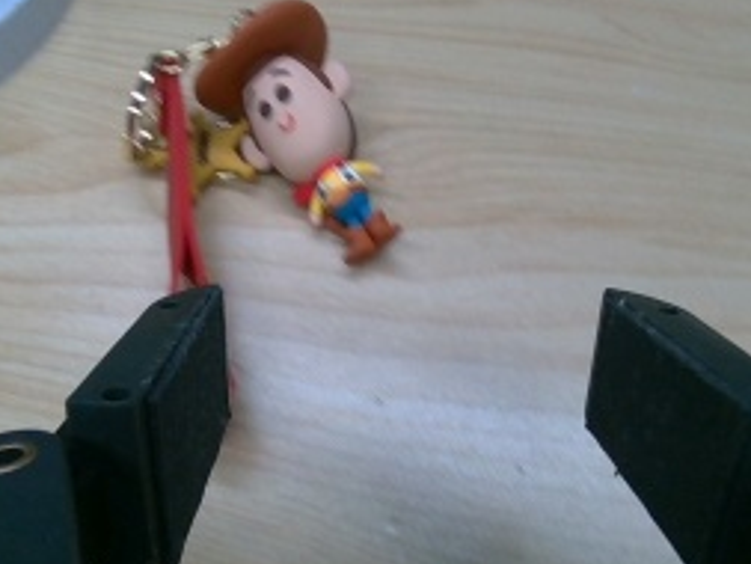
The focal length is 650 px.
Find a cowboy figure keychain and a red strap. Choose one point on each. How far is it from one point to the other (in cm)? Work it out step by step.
Cowboy figure keychain: at (274, 87), depth ≈ 16.6 cm
Red strap: at (182, 233), depth ≈ 14.9 cm
Difference in the image plane ≈ 4.4 cm
Depth difference = 16.6 − 14.9 = 1.7 cm
Straight-line distance = √(difference in the image plane² + depth difference²) = √(4.4² + 1.7²) = 4.7 cm
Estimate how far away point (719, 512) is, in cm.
7.0
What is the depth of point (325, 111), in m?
0.164
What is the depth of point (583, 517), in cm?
13.1
